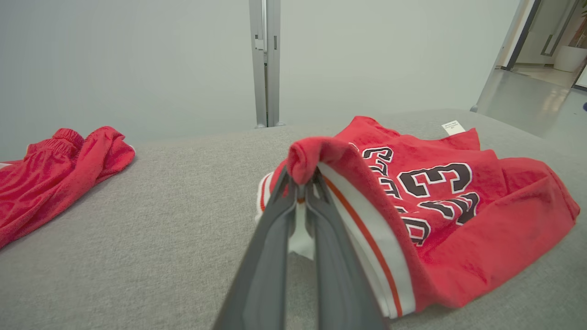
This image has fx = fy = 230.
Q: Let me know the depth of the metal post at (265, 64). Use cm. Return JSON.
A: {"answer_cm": 65.8}
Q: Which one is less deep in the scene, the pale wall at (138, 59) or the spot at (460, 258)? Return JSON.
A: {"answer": "spot at (460, 258)"}
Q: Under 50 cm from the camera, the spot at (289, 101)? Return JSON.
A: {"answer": false}
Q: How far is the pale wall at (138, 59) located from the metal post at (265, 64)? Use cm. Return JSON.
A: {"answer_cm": 32.6}
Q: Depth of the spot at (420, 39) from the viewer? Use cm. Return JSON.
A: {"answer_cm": 75.6}
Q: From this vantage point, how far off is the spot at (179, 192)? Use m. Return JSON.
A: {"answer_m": 0.255}
